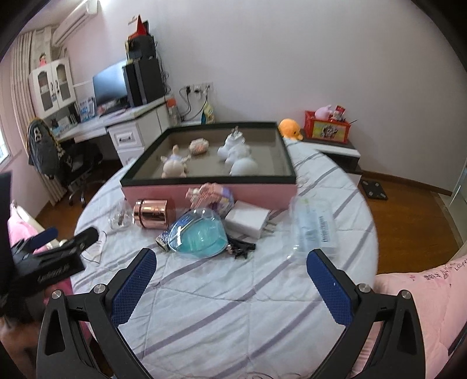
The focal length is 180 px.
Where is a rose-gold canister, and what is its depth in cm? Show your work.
Position in the image: (149, 213)
Edge pixels: (154, 199), (154, 229)
Size in the image = 229 − 199 = 30 px
True size ≈ 4.2 cm
Distance from the camera = focal length × true size / size in the image = 180 × 4.2 / 30 = 25.2 cm
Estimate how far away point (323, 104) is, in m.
1.139
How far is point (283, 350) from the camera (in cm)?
12.1
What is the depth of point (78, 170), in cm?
126.4
